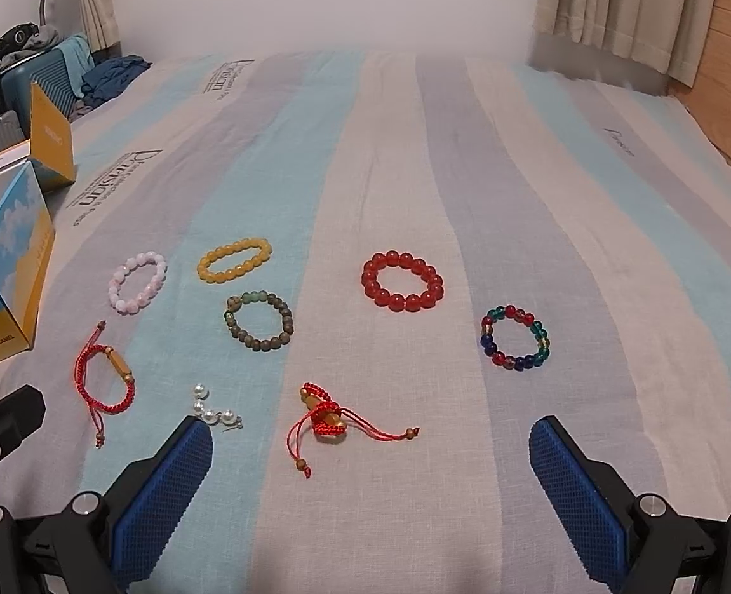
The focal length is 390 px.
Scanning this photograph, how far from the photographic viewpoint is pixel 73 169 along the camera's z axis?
1.777 feet

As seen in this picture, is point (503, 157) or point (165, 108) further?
point (165, 108)

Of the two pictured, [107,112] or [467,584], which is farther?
[107,112]

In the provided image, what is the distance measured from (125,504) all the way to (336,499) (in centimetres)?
17.8

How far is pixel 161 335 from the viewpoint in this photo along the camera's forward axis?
0.302m

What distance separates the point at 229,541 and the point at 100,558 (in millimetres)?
184

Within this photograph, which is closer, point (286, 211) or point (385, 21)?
point (286, 211)

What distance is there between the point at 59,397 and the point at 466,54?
1316mm

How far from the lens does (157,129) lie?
0.696 metres

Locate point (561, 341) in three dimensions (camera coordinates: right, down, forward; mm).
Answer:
(170, 38, 309)

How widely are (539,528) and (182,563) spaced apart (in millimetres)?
225

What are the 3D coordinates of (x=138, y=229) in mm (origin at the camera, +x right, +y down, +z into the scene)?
(-276, -85, 414)

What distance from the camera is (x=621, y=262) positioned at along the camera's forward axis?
39.4cm

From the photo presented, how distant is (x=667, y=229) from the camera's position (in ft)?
1.521

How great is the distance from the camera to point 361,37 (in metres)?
1.036

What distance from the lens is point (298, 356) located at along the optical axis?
0.966 feet

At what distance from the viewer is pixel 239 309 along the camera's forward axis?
12.80 inches
